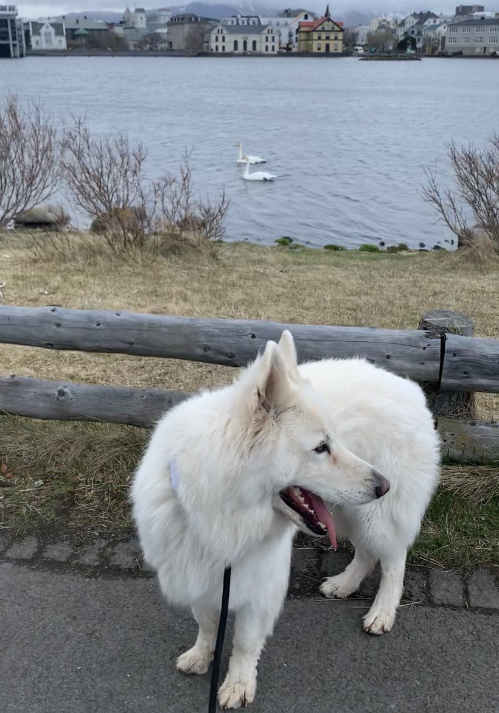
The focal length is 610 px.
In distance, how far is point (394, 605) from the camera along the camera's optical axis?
2985mm

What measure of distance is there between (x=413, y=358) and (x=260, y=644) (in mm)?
1833

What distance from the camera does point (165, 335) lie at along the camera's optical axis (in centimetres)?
382

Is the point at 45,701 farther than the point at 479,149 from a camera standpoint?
No

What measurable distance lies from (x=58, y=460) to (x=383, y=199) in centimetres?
1823

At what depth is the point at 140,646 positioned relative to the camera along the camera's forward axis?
2.82 meters

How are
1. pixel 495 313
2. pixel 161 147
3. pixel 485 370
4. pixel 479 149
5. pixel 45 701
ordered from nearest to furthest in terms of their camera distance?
pixel 45 701 < pixel 485 370 < pixel 495 313 < pixel 479 149 < pixel 161 147

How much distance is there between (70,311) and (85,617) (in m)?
1.90

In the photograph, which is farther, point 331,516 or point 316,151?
point 316,151

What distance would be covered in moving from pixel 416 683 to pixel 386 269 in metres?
9.13

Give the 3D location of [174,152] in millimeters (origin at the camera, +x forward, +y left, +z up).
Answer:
(25028, 3037, 8320)

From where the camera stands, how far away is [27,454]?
4116mm

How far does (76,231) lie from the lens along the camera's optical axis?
12.4 m

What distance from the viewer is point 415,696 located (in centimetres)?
260

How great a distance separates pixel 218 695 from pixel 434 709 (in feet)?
2.97

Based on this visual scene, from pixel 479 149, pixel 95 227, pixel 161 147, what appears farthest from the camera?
pixel 161 147

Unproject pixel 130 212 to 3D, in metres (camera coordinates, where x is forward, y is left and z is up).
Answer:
(10.89, 2.11, 2.55)

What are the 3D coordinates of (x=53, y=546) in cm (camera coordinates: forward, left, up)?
(340, 109, -105)

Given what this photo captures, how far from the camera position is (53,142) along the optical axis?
12.7 m

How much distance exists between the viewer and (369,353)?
144 inches

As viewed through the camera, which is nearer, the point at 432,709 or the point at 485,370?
the point at 432,709

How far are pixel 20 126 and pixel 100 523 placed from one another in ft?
35.3

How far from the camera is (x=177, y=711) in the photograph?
8.25ft
